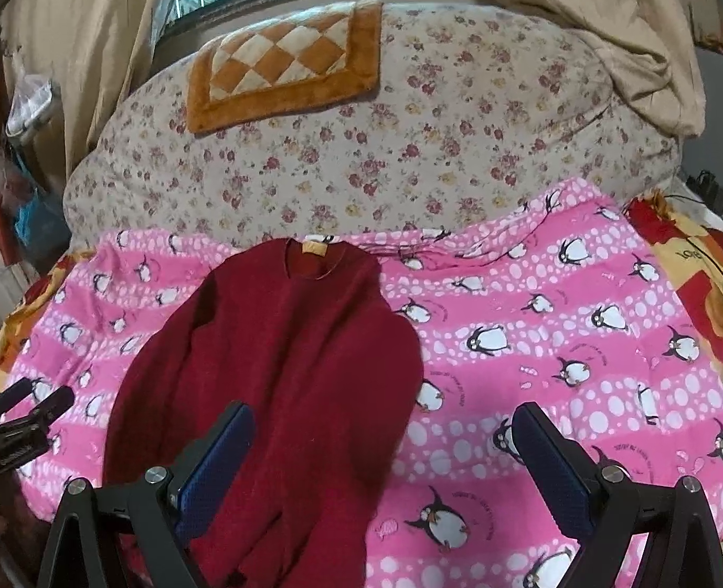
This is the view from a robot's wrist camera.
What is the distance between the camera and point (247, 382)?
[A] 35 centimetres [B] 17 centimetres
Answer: A
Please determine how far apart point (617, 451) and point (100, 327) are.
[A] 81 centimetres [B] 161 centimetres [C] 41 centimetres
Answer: A
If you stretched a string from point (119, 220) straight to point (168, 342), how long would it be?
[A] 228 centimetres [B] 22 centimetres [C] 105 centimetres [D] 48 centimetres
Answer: D
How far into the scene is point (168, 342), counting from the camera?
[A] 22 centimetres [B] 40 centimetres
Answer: B
